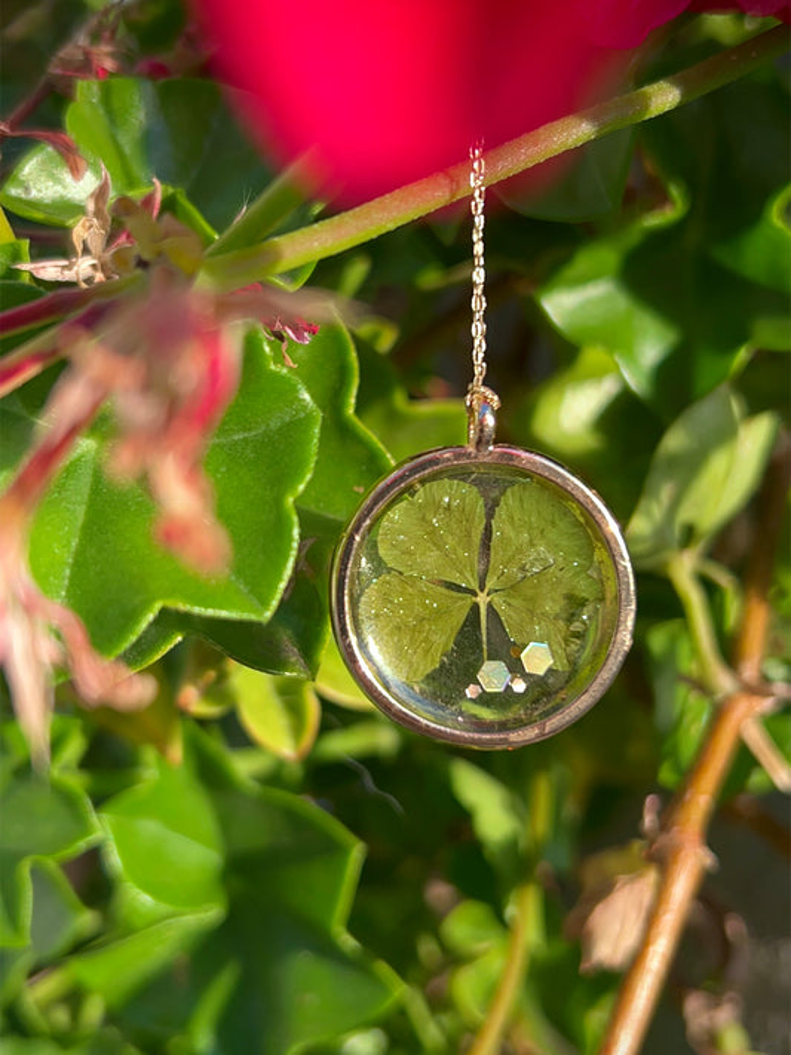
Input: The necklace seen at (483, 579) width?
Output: Around 0.025 m
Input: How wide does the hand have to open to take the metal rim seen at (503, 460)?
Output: Around 0.026 m
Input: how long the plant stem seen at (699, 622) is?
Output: Around 0.016 m
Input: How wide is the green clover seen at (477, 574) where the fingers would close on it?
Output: Around 0.021 m
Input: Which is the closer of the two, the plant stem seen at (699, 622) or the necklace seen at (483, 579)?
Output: The necklace
